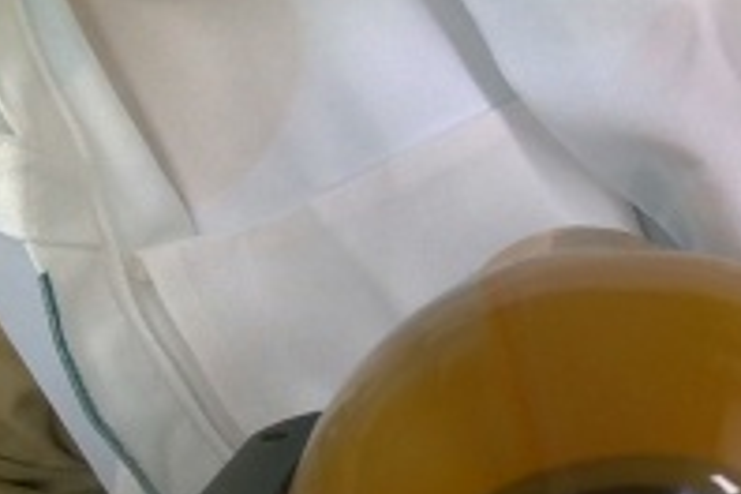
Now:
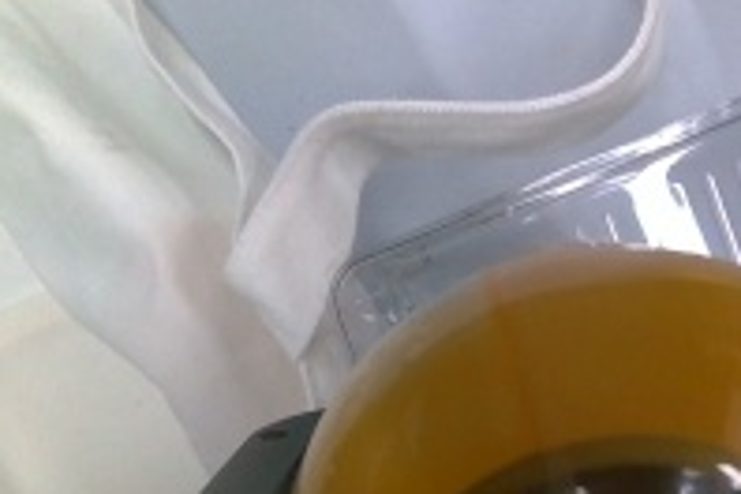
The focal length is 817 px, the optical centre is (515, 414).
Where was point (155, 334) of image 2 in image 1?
[692, 101]
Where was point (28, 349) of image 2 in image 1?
[433, 189]
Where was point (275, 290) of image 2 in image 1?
out of view
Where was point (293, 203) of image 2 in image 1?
out of view
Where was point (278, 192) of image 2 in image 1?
out of view
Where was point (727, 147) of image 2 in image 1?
out of view
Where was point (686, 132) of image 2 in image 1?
out of view
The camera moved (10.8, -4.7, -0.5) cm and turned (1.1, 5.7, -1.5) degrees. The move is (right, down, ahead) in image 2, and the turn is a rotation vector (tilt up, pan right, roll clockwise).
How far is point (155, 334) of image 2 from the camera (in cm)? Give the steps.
Match in image 1: (692, 101)
Lens distortion: small
Corrected for the turn = (692, 101) rotated by (-1.1, -5.7, 1.5) degrees = (615, 127)
Parallax in x = 615 − 155 = 460 px
Pixels from centre = 615 − 515 = 100 px
Depth = (focal length × move right − pixels from centre × move ahead) / parallax = (817 × 10.8 − 100 × (-0.5)) / 460 = (8823.6 − (-50)) / 460 = 8873.6 / 460 = 19.3 cm
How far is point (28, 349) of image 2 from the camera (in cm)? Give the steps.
Match in image 1: (433, 189)
Lens distortion: small
Corrected for the turn = (433, 189) rotated by (-1.1, -5.7, 1.5) degrees = (356, 199)
Parallax in x = 356 − 28 = 328 px
Pixels from centre = 356 − 515 = -159 px
Depth = (focal length × move right − pixels from centre × move ahead) / parallax = (817 × 10.8 − (-159) × (-0.5)) / 328 = (8823.6 − 79.5) / 328 = 8744.1 / 328 = 26.7 cm
